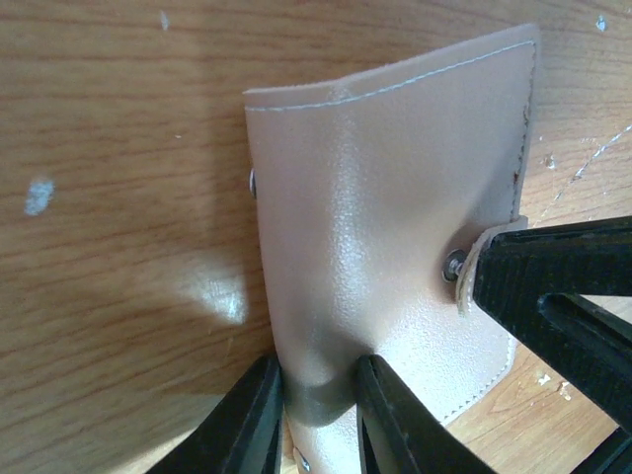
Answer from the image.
Prompt: What's the distance from my viewpoint to point column 369, row 129, in centimetres? Digits only.
Response: 7.5

Prompt: Which lies at the greater depth: point column 277, row 299 or point column 619, row 132?
Response: point column 619, row 132

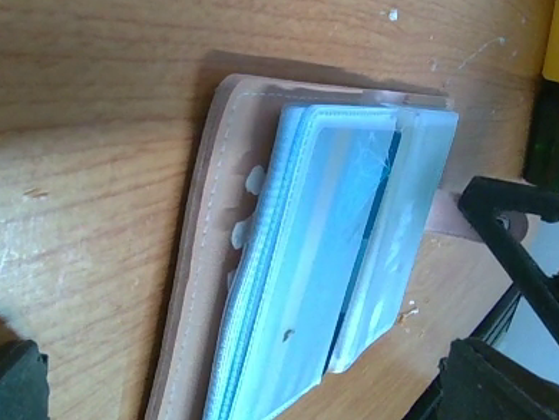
Prompt: What's the distance from my viewpoint to point column 172, row 40, in centimetres? Digits only.
Response: 9.7

Prompt: Which lies at the greater depth: point column 207, row 172 or point column 15, row 222?
Response: point column 207, row 172

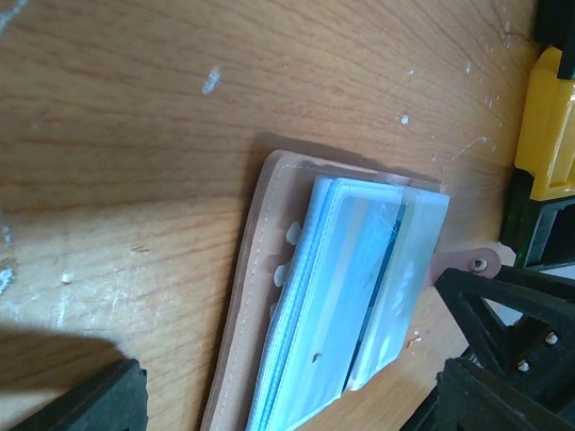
Prompt: What's the distance from my viewpoint to point column 168, row 38, in centimetres? Digits only.
Response: 7.8

Prompt: Which lies at the greater depth: point column 466, row 176 or point column 209, row 427?
Response: point column 466, row 176

